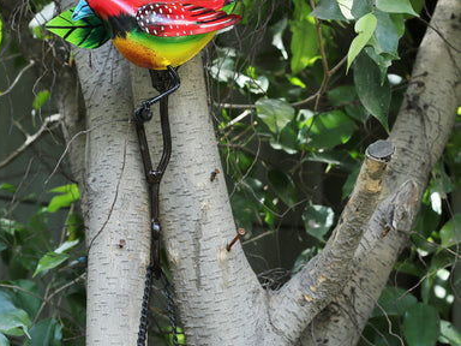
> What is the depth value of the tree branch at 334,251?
Roughly 100.2 centimeters
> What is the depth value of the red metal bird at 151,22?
Roughly 96.3 centimeters
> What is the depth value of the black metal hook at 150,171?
Roughly 103.0 centimeters
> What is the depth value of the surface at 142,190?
Roughly 105.0 centimeters
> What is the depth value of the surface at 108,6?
Roughly 97.5 centimeters
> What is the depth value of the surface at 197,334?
Roughly 105.6 centimeters
